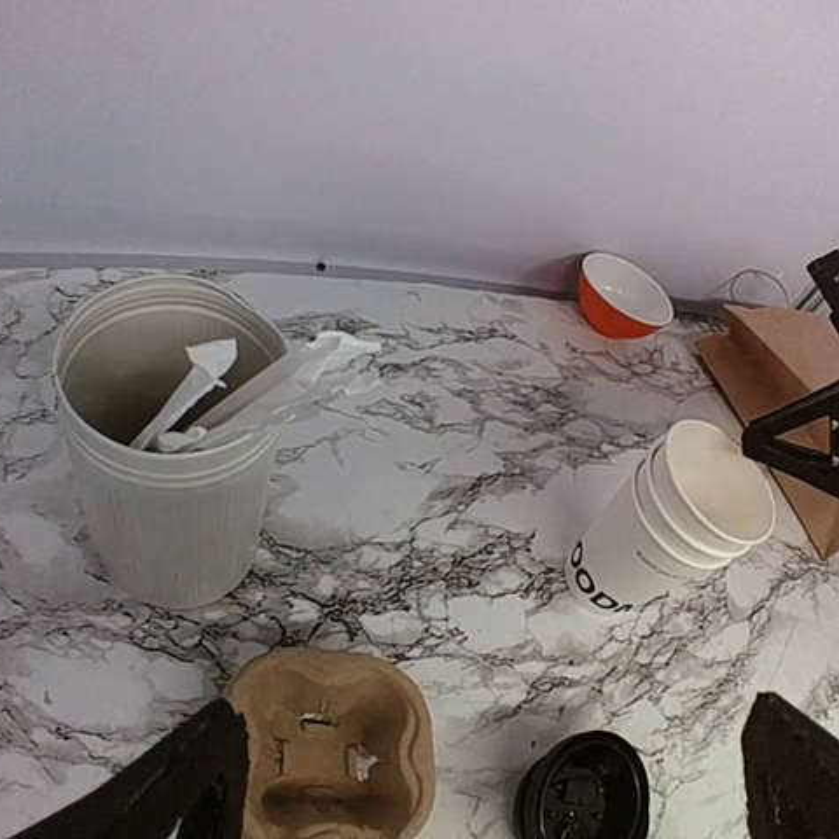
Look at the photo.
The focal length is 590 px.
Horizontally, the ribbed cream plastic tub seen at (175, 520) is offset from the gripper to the left.
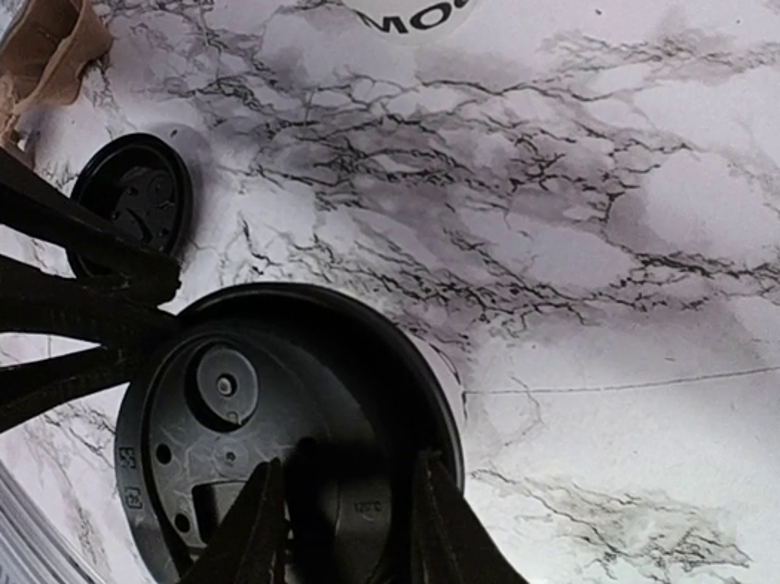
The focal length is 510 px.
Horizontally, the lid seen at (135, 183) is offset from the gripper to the left.
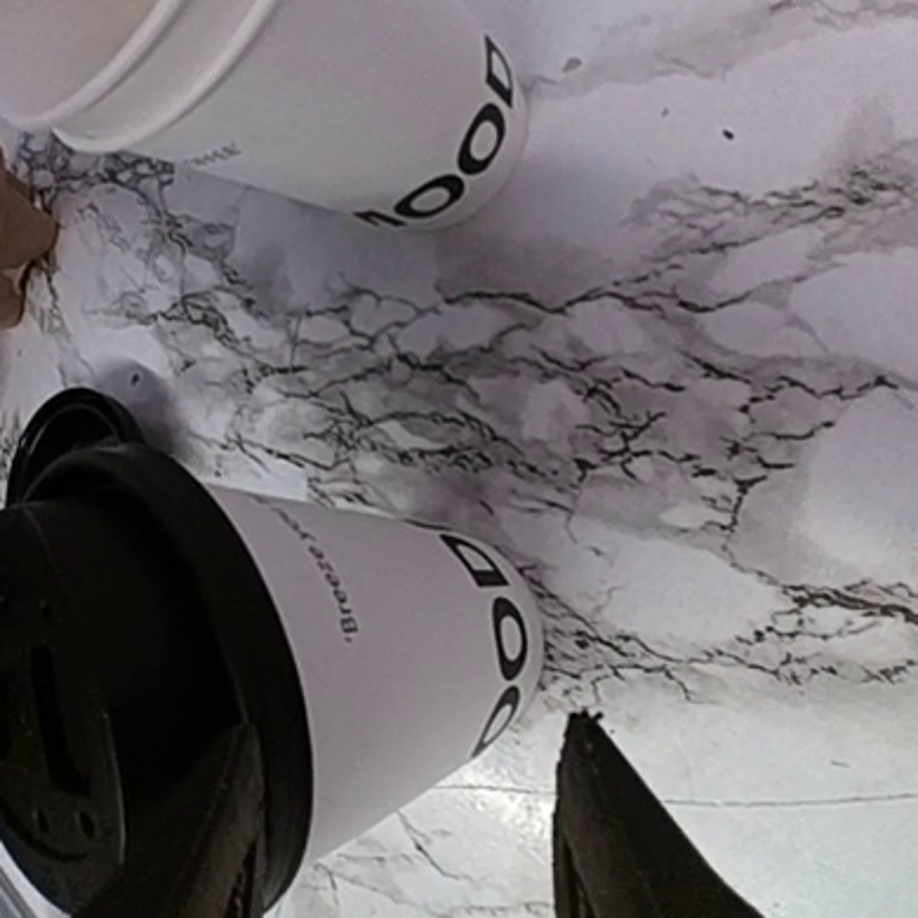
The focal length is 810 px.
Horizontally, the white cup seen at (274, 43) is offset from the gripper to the left.
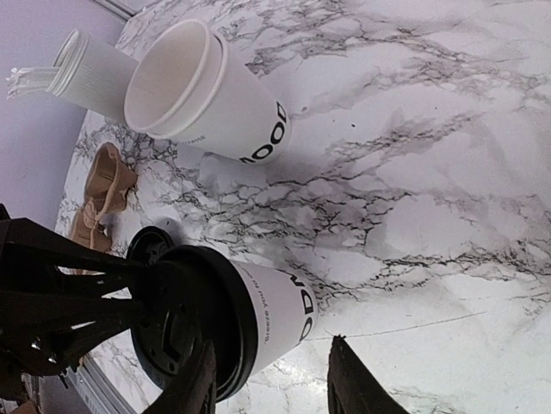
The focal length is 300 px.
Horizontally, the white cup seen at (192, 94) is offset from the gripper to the left.
